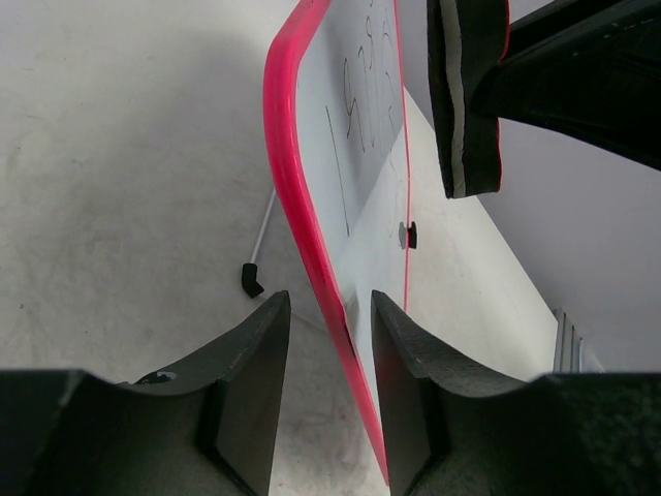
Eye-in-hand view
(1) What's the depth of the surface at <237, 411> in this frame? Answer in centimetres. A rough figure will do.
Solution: 7
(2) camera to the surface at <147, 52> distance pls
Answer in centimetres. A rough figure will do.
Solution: 33
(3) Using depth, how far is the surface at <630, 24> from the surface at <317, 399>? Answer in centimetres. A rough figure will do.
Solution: 26
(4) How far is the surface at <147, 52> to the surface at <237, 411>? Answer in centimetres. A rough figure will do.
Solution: 35
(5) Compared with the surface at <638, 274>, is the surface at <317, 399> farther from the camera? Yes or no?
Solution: no
